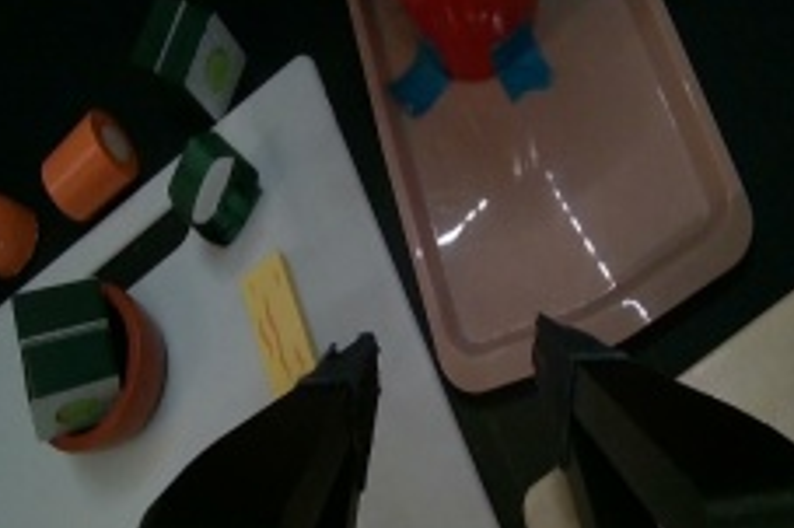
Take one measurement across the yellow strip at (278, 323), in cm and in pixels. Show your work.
Physical size ≈ 2.6 cm
Opposite edges: (256, 331), (302, 315)
Apparent size = √((302 − 256)² + (331 − 315)²) = 49 px
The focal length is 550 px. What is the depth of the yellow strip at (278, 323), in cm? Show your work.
Distance = focal length × physical size ÷ apparent size = 550 × 2.6 ÷ 49 = 29.2 cm
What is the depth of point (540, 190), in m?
0.272
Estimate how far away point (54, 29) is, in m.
0.402
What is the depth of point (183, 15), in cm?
31.6
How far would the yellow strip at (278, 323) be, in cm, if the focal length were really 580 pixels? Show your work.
Distance = focal length × physical size ÷ apparent size = 580 × 2.6 ÷ 49 = 30.8 cm
